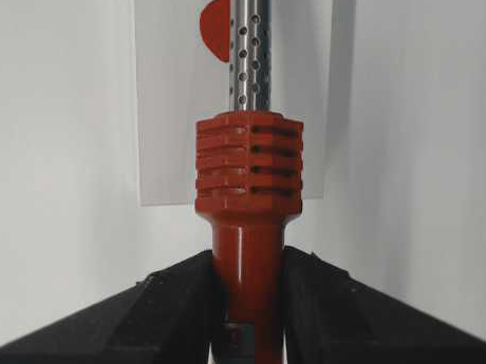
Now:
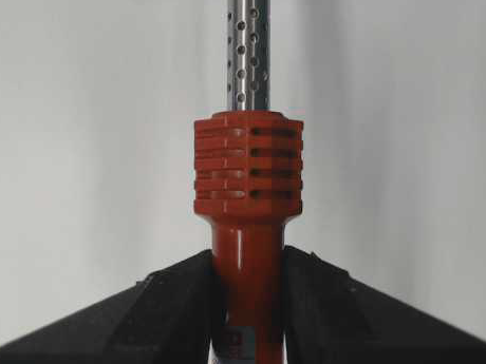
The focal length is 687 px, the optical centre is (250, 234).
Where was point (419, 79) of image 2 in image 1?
[388, 274]
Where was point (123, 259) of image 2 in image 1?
out of view
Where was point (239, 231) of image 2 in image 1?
moved
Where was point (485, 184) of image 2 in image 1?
hidden
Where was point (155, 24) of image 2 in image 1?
[146, 238]
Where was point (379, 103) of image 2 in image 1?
hidden
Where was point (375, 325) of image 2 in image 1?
on the gripper
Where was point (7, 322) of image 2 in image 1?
out of view
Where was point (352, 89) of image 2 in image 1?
hidden
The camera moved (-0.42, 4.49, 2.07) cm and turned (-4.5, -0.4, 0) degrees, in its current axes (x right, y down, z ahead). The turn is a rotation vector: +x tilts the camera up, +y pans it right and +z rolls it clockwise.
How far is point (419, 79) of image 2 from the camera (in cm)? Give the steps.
Match in image 1: (388, 274)
Lens distortion: small
With the camera's turn undone = (388, 274) rotated by (4.5, 0.4, 0) degrees = (393, 220)
Parallax in y = 220 − 79 = 141 px
Pixels from centre = 220 − 234 = -14 px
Depth = (focal length × move down − pixels from centre × move ahead) / parallax = (687 × 4.49 − (-14) × 2.07) / 141 = (3084.63 − (-28.98)) / 141 = 3113.61 / 141 = 22.1 cm
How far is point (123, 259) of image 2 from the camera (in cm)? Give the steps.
Match in image 1: out of view, so can't triangulate
Estimated depth ≈ 22.3 cm
